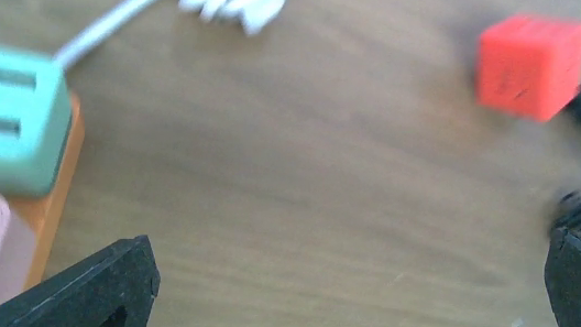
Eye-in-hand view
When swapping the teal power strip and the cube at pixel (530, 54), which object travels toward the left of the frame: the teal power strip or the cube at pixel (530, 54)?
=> the cube
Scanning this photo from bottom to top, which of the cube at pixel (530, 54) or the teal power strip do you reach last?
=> the cube
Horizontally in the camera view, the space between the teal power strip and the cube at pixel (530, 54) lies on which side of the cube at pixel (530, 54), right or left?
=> left
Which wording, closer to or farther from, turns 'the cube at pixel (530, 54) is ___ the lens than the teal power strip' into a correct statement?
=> farther from
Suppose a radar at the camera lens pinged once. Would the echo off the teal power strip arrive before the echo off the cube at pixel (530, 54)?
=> yes
